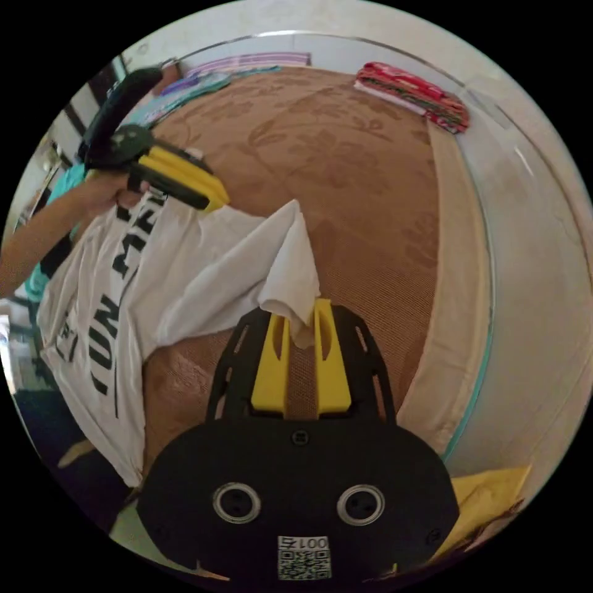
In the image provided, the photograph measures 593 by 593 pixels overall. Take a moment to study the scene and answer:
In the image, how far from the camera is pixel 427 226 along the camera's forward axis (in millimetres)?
298

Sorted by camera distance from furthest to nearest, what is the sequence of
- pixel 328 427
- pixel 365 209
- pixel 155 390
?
pixel 365 209 > pixel 155 390 > pixel 328 427

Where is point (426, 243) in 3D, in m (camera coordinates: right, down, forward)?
(0.266, -0.122, 0.289)

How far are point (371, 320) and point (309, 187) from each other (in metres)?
0.283

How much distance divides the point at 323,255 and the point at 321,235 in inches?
1.58

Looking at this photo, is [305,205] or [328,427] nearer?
[328,427]

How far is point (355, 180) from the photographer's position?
1.042 ft

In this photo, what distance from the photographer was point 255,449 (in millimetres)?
41

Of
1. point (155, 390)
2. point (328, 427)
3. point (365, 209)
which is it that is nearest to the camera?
point (328, 427)

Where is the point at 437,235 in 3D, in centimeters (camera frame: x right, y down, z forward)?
(30.7, -14.8, 29.4)

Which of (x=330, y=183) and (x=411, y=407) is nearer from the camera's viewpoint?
(x=411, y=407)

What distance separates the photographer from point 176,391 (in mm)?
220

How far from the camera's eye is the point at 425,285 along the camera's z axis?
10.67 inches

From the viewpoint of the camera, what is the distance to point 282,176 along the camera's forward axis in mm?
315

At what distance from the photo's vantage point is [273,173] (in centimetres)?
31.7

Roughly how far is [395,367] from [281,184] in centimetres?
40.2

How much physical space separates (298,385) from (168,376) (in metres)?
0.215

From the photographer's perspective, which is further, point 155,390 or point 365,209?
point 365,209

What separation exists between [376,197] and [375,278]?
191 mm

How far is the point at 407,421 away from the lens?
0.219 metres

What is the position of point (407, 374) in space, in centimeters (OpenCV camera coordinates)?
(18.0, 11.8, 23.8)

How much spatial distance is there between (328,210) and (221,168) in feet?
0.930

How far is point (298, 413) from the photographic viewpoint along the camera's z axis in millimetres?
222
